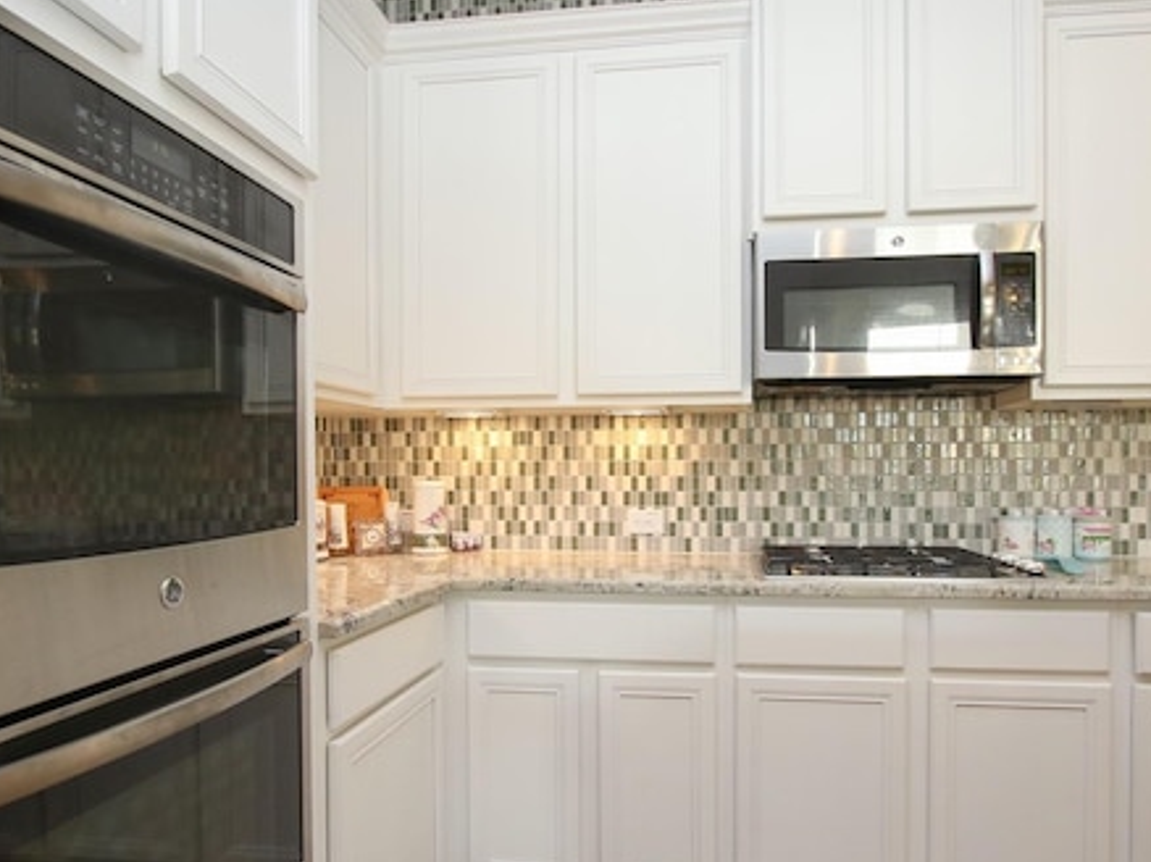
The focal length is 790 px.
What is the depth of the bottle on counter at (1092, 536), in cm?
214.3
